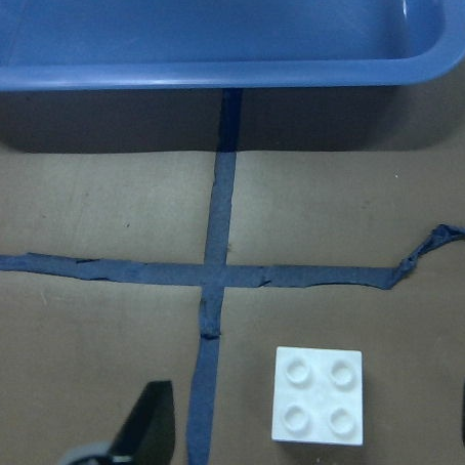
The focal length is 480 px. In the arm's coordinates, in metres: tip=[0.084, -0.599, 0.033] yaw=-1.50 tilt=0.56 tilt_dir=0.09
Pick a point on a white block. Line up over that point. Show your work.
White block: at (318, 382)
Going straight down, the gripper lands at: (314, 394)
Error right in the picture ~ 0.001 m
Error up in the picture ~ 0.004 m
Picture right, in the arm's axes = (cos(yaw), sin(yaw)) = (cos(-1.50), sin(-1.50)) = (0.071, -0.997)
Picture up, in the arm's axes = (-sin(yaw), cos(yaw)) = (0.997, 0.071)
Move = error right * picture right + error up * picture up = 0.001 * (0.071, -0.997) + 0.004 * (0.997, 0.071) = (0.004, -0.001) m
Target = tip + move = (0.084, -0.599) + (0.004, -0.001) = (0.088, -0.600) m
Length of the move = sqrt(0.004**2 + (-0.001)**2) = 0.004 m
Already lined up (within 0.02 m)? 0.004 < 0.02, so yes
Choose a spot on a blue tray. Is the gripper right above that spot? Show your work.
Blue tray: at (27, 30)
Going straight down, the gripper lands at: (314, 394)
Error right in the picture ~ -0.153 m
Error up in the picture ~ 0.200 m
Picture right, in the arm's axes = (cos(yaw), sin(yaw)) = (cos(-1.50), sin(-1.50)) = (0.071, -0.997)
Picture up, in the arm's axes = (-sin(yaw), cos(yaw)) = (0.997, 0.071)
Move = error right * picture right + error up * picture up = -0.153 * (0.071, -0.997) + 0.200 * (0.997, 0.071) = (0.189, 0.167) m
Target = tip + move = (0.084, -0.599) + (0.189, 0.167) = (0.273, -0.432) m
Length of the move = sqrt(0.189**2 + 0.167**2) = 0.252 m
Lined up (within 0.02 m)? 0.252 >= 0.02, so no
